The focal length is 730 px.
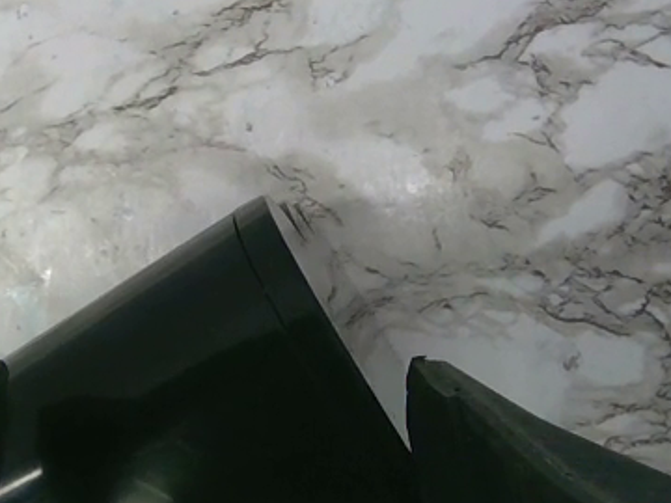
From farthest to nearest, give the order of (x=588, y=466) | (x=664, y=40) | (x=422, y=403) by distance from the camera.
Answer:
1. (x=664, y=40)
2. (x=422, y=403)
3. (x=588, y=466)

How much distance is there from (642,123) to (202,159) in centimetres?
18.7

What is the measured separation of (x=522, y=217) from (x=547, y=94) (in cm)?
5.2

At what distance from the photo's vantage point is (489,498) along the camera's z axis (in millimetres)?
107

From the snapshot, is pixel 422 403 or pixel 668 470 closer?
pixel 422 403

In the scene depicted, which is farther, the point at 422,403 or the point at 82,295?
the point at 82,295

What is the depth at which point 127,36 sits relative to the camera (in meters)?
0.33

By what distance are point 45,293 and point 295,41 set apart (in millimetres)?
163

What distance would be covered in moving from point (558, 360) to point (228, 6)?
0.21m

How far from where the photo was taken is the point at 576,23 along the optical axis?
323 mm

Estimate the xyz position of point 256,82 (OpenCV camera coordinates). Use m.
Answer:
(-0.036, -0.074, 0.325)

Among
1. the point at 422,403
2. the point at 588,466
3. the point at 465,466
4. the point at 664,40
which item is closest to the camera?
the point at 588,466

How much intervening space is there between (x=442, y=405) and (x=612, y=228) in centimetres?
22.6

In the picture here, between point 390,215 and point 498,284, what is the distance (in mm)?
55

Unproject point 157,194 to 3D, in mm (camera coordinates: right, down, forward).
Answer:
(-81, -26, 328)

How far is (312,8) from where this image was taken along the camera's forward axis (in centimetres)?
32.4

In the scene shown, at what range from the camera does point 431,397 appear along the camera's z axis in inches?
5.24

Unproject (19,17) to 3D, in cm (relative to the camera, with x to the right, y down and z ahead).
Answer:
(-14.6, -10.8, 32.5)

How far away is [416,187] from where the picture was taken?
0.33m

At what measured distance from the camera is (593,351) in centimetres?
32.9

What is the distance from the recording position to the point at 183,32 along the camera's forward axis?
0.33 metres

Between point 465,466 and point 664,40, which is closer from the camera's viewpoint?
point 465,466

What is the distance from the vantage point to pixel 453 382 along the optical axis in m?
0.13
